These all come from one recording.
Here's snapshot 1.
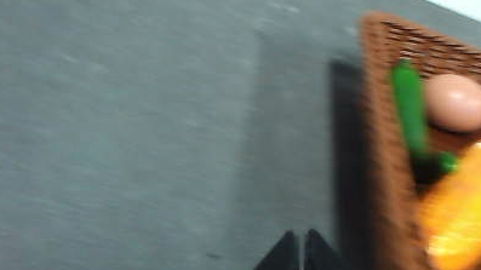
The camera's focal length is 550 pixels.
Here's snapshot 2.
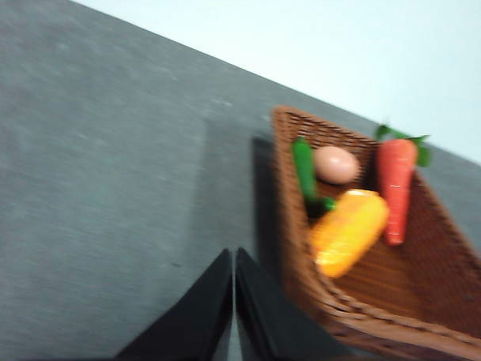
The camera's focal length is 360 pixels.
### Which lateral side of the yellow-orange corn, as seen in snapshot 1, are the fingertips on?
left

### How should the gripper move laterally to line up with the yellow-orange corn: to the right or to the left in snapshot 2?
right

